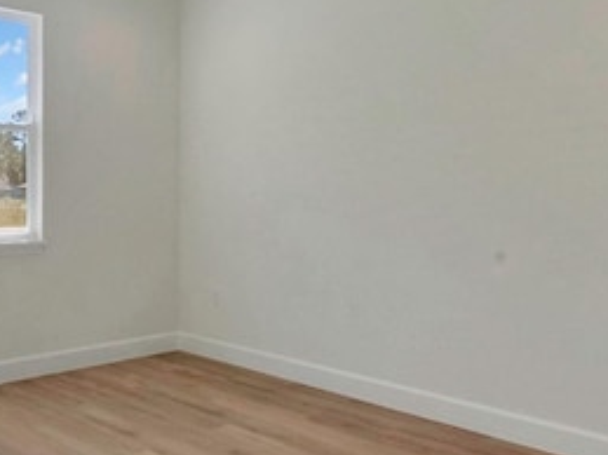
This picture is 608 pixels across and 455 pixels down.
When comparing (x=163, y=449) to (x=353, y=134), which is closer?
(x=163, y=449)

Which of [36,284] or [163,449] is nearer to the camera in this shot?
[163,449]

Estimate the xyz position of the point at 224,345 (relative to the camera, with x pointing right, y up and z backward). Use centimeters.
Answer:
(-60, -83, -473)

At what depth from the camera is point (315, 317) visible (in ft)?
13.9

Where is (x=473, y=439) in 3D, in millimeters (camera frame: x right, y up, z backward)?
(769, -1012, -3515)

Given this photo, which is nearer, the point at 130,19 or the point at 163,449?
the point at 163,449

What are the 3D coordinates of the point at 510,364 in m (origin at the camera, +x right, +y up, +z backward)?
(0.95, -0.65, -3.51)

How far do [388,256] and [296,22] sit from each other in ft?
5.26

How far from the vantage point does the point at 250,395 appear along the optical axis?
4.01 meters

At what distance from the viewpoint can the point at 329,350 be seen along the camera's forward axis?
13.7 feet

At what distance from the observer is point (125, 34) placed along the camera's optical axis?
15.0ft

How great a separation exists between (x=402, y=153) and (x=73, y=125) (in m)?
2.17

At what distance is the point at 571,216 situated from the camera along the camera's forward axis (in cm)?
331

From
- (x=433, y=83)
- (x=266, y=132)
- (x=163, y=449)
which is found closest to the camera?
(x=163, y=449)

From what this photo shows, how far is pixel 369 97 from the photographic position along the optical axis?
3940mm

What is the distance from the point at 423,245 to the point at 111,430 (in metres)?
1.91

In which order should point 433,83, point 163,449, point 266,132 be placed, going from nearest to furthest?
point 163,449
point 433,83
point 266,132

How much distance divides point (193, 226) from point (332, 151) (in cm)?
136

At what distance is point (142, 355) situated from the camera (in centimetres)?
476

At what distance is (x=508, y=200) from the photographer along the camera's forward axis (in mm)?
3485

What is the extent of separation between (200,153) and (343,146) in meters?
1.27

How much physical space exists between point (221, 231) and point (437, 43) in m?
1.97

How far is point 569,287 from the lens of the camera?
3327mm
